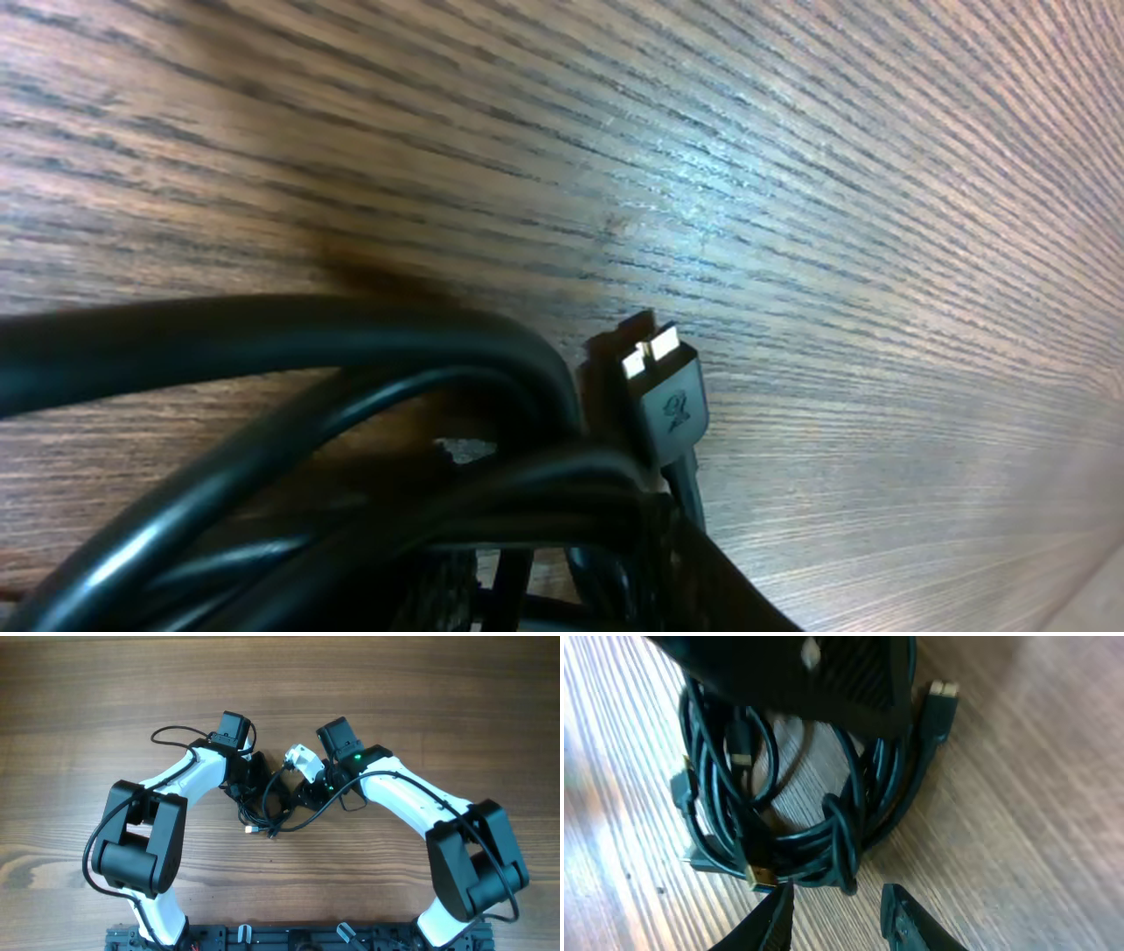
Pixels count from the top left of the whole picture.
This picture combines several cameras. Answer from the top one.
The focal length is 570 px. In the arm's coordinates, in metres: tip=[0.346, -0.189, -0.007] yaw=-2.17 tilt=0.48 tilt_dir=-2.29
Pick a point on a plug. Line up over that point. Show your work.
Plug: pixel (659, 380)
Going straight down, the gripper lands at: (557, 519)
Gap right in the image ≈ 0.021 m
Gap up in the image ≈ 0.021 m
Image right, in the arm's axes = (cos(yaw), sin(yaw)) = (cos(-2.17), sin(-2.17)) = (-0.564, -0.826)
Image up, in the arm's axes = (-sin(yaw), cos(yaw)) = (0.826, -0.564)
Move = gap right × image right + gap up × image up = 0.021 × (-0.564, -0.826) + 0.021 × (0.826, -0.564) = (0.006, -0.029) m
Target = tip + move = (0.346, -0.189) + (0.006, -0.029) = (0.352, -0.218) m
Length of the move = √(0.006² + (-0.029)²) = 0.030 m
Lined up to begin with (within 0.02 m)? 0.030 ≥ 0.02, so no
